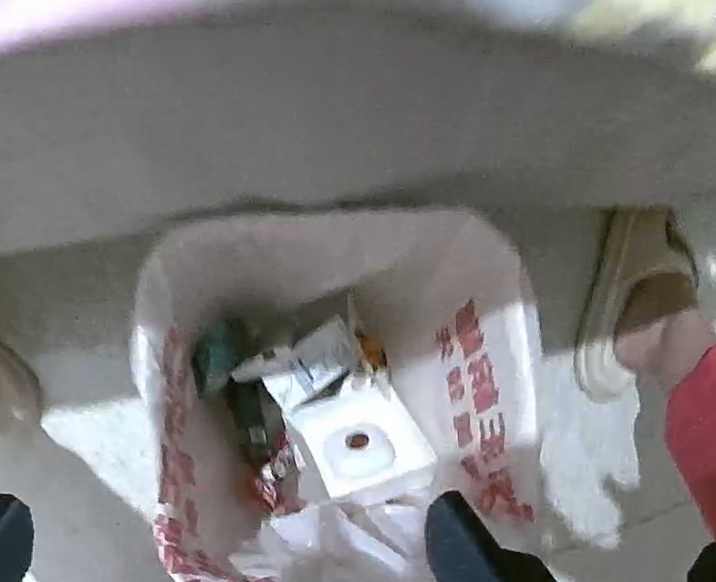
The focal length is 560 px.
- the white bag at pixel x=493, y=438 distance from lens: 349 millimeters
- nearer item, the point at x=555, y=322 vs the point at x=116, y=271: the point at x=116, y=271
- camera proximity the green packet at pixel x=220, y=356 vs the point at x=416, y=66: the point at x=416, y=66
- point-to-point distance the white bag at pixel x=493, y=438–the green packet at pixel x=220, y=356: 213 millimeters
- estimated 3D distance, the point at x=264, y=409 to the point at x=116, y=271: 191 millimeters
